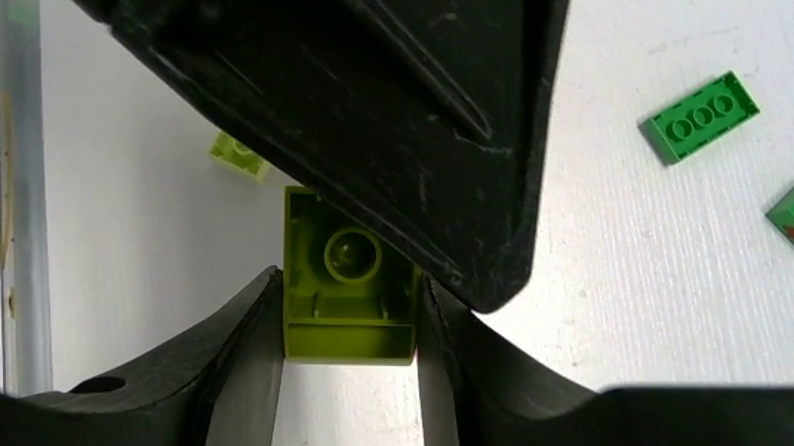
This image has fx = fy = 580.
**If you use the dark green plate @ <702, 117> as a reference, is the lime green lego @ <350, 276> on the left or the right in the photo?**
left

**So the gripper opens to 0.58 inches. Is the dark green plate @ <702, 117> narrow enough for it? Reply YES or NO.**
NO

**Which vertical direction in the frame gets the lime green lego @ <350, 276> over to the dark green plate @ <702, 117>?**
up

**Would getting the dark green plate @ <702, 117> to the lime green lego @ <350, 276> involve moving it closer to the camera or farther from the camera?**
closer

